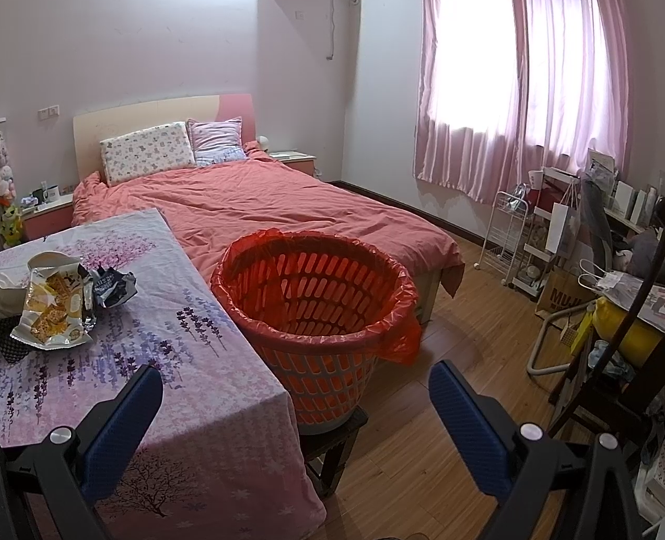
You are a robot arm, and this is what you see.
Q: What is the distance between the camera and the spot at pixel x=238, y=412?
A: Roughly 9.2 in from the viewpoint.
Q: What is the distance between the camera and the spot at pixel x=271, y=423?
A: Roughly 10.0 in from the viewpoint.
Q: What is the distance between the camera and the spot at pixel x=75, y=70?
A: Roughly 55.7 in from the viewpoint.
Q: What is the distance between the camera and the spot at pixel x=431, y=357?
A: Roughly 51.7 in from the viewpoint.
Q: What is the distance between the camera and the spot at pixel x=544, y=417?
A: Roughly 39.2 in from the viewpoint.
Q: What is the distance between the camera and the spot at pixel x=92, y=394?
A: Roughly 8.4 in from the viewpoint.
